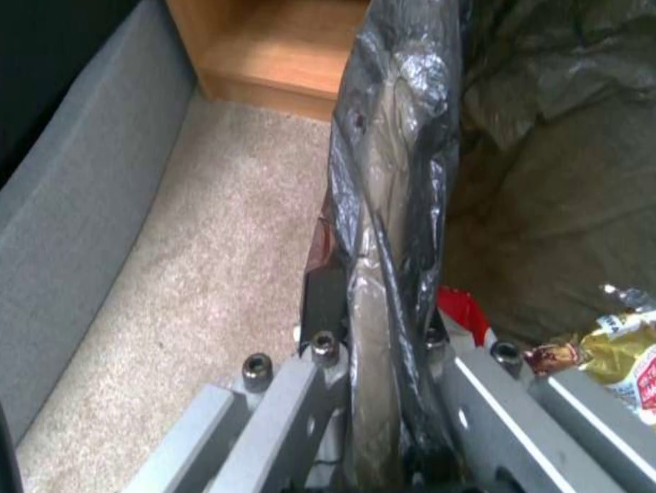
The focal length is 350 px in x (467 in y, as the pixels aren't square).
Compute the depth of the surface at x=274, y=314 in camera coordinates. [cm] 53.8
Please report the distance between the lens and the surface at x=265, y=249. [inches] 22.9
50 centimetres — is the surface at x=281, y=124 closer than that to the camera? No
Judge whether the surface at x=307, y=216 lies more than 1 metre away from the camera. No
